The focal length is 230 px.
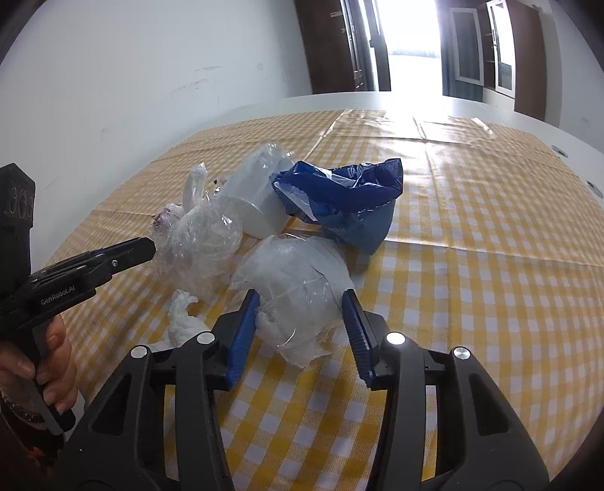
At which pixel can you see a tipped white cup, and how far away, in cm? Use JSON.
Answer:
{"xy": [257, 196], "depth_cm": 17.8}

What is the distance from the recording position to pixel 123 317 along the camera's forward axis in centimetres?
17.7

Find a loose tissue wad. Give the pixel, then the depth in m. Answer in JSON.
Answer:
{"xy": [181, 321], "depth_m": 0.141}

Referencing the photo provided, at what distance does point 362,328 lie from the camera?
0.283ft

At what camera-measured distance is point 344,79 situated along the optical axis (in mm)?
1876

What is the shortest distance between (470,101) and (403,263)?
1.012 meters

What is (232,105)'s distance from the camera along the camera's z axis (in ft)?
3.643

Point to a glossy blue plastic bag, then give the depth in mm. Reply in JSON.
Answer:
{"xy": [351, 200], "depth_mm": 140}

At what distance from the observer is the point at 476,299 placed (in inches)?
5.18

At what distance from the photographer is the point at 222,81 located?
98.2 cm

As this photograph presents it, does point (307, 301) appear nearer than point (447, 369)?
No

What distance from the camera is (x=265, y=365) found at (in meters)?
0.133

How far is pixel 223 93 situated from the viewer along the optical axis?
1018 mm

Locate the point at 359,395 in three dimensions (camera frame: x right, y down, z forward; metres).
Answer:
(0.034, 0.090, 0.108)

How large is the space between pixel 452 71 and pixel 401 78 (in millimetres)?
801

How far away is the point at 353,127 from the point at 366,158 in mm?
175

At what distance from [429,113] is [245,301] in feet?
2.172

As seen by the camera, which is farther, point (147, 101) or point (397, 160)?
point (147, 101)

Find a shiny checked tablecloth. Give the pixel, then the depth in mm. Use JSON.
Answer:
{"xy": [491, 264], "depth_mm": 148}

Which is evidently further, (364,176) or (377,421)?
(364,176)

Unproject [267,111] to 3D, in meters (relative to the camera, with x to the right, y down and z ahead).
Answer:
(-0.126, -0.482, 0.778)
